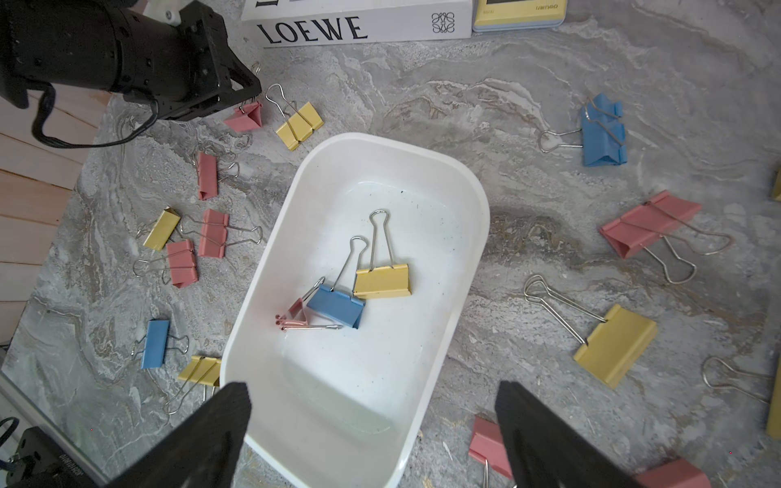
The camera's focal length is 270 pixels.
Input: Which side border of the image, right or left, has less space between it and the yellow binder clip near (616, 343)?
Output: right
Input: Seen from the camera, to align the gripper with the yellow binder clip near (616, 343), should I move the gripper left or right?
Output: right
